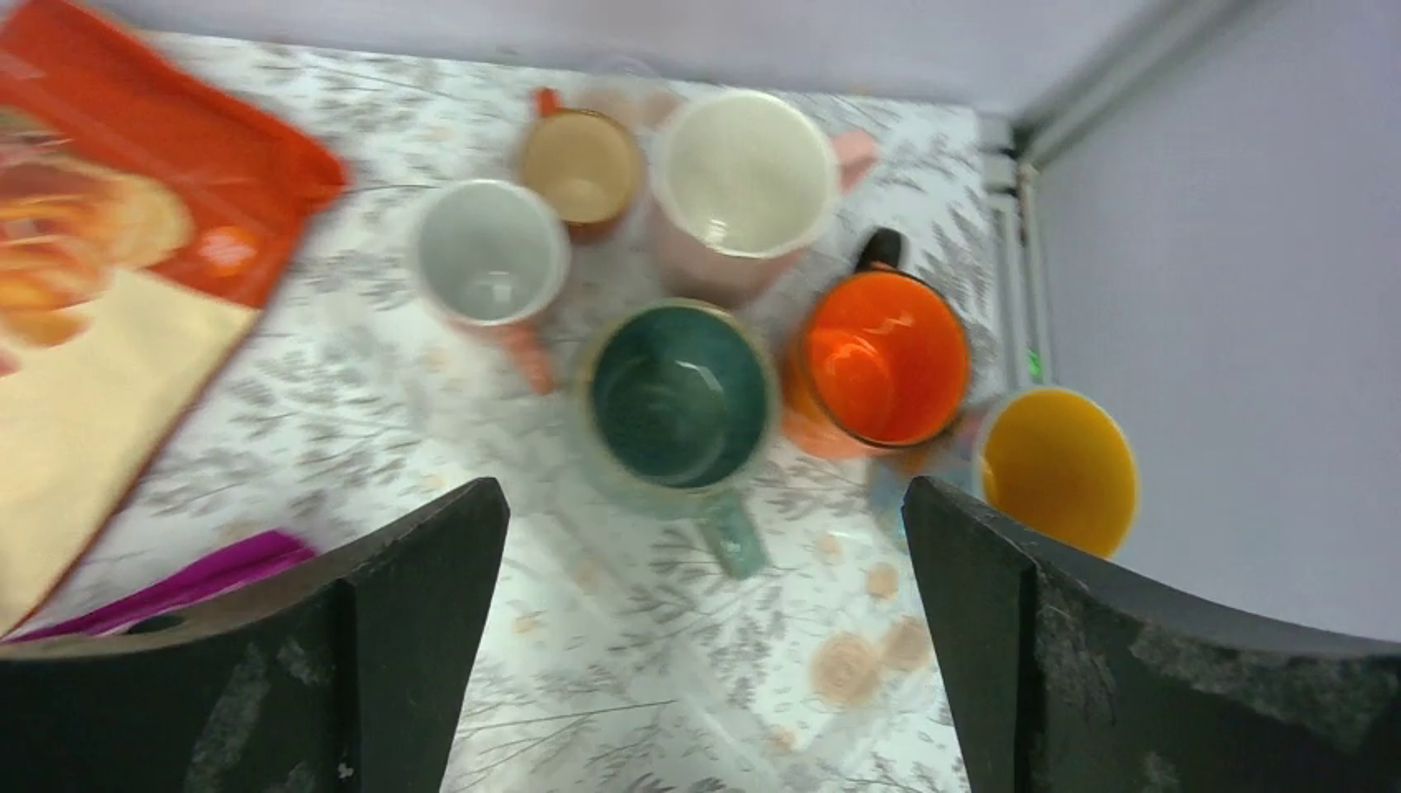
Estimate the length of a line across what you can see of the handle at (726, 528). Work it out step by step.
Actual span ≈ 4.0 cm
Endpoints: (712, 500), (750, 575)
Span in pixels = √((750 - 712)² + (575 - 500)²) = 84 px
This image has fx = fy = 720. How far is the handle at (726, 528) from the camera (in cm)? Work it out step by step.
Depth = focal length · actual span / span in pixels = 720 · 4.0 / 84 = 34.3 cm
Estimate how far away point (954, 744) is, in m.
0.404
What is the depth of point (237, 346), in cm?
36.5
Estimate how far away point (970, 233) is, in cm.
46.4
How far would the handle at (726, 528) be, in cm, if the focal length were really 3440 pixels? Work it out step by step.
Depth = focal length · actual span / span in pixels = 3440 · 4.0 / 84 = 163.8 cm
